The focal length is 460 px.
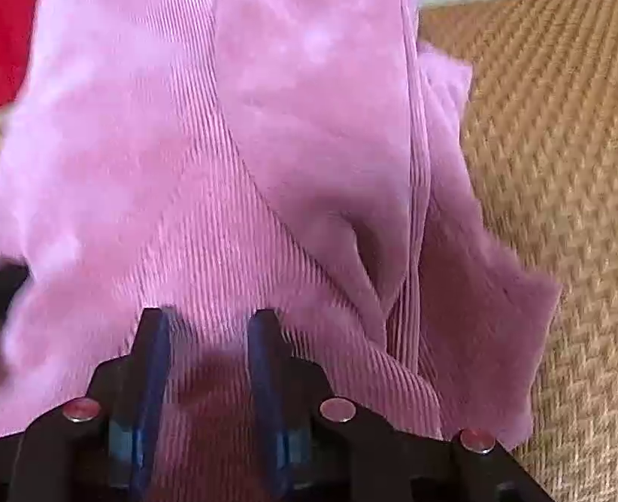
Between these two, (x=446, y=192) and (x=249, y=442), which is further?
(x=446, y=192)

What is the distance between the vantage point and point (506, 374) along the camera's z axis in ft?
0.49

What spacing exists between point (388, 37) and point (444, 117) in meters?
0.05

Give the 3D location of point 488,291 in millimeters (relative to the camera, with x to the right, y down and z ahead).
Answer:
(67, 16, 162)

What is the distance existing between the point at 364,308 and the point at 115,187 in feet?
0.31

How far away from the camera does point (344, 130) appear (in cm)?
14.7

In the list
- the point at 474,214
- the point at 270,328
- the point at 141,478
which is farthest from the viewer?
the point at 474,214

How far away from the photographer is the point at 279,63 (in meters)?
0.17

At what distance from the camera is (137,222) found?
14.1 centimetres

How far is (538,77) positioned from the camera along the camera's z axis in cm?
20.6

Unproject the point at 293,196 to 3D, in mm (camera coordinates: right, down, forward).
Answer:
(-5, -16, 139)

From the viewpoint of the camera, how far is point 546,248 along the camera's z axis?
169 mm

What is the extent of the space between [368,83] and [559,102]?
0.375 feet

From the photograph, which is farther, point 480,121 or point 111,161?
point 480,121

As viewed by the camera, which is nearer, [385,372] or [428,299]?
[385,372]

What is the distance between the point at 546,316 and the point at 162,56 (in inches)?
7.25

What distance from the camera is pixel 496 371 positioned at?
0.15 m

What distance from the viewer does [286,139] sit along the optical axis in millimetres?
148

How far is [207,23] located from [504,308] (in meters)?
0.17

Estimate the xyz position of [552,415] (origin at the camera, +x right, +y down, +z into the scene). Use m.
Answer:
(0.088, 0.058, 0.140)

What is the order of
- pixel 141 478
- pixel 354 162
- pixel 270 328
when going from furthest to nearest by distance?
pixel 354 162 → pixel 270 328 → pixel 141 478

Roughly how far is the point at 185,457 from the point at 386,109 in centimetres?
12.3

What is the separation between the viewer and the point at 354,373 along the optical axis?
0.12 m
